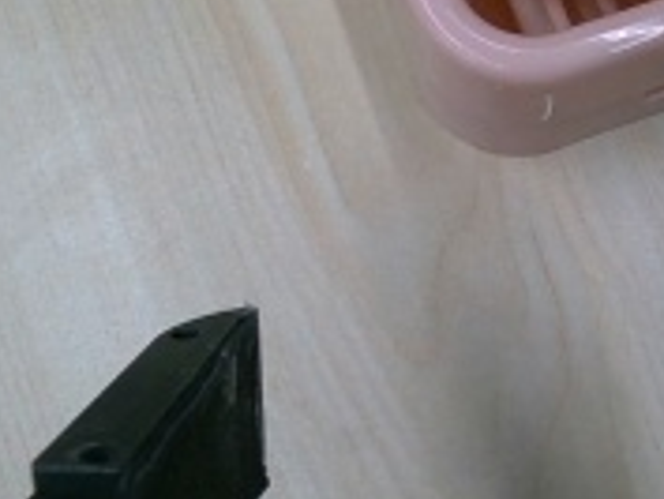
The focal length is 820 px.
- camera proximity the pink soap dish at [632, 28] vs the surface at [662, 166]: The pink soap dish at [632, 28].
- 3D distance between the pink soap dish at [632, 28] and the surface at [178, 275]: 95 mm.
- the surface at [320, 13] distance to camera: 168 mm.
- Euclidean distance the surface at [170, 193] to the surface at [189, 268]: 16 mm.
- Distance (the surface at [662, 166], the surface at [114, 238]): 107 mm.
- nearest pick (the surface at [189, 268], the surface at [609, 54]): The surface at [609, 54].
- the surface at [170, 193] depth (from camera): 167 mm.
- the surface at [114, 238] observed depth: 168 mm.
